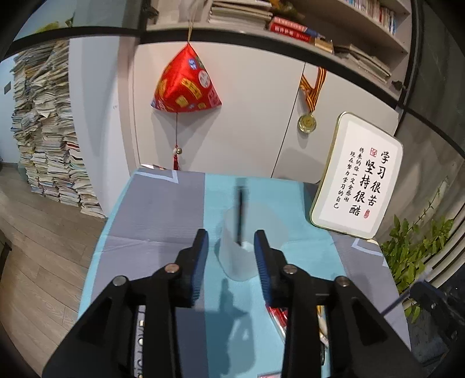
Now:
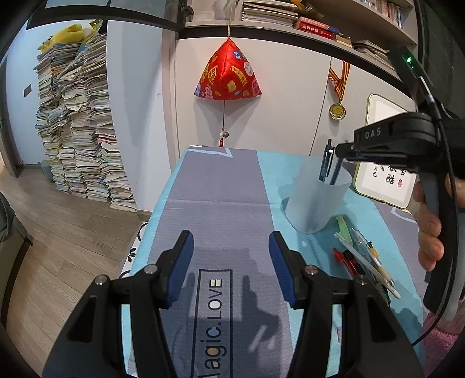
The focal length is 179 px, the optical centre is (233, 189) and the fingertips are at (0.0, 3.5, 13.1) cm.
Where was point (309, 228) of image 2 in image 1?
[240, 277]
